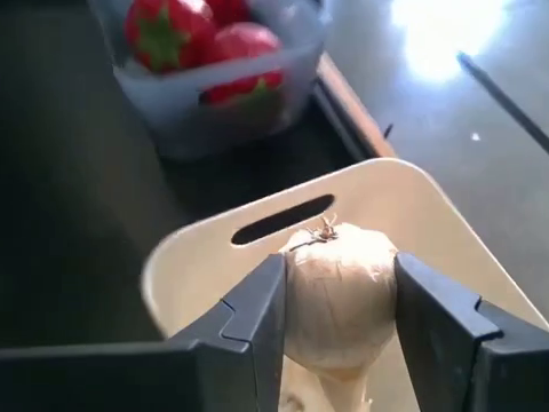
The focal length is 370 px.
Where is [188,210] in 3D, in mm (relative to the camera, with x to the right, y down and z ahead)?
(-58, 3, 260)

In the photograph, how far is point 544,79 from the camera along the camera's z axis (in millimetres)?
1658

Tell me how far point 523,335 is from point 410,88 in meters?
1.734

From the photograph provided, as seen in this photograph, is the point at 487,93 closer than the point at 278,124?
No

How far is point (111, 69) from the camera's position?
34.1 cm

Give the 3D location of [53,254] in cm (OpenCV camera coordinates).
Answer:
(-13.6, 3.0, 24.3)

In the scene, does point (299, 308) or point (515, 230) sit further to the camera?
point (515, 230)

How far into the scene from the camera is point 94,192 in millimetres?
269

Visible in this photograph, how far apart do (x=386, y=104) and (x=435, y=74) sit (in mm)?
355

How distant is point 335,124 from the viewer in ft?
0.933

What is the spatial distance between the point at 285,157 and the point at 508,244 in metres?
1.173

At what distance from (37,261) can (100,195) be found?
55 mm

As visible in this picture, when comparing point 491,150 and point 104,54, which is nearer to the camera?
point 104,54

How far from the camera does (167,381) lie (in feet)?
0.116

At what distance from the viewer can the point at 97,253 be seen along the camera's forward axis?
24.3cm

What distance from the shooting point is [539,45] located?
1824 millimetres

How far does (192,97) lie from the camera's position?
0.746ft

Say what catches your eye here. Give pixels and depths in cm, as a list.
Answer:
- garlic bulb (336, 291): 9.5 cm
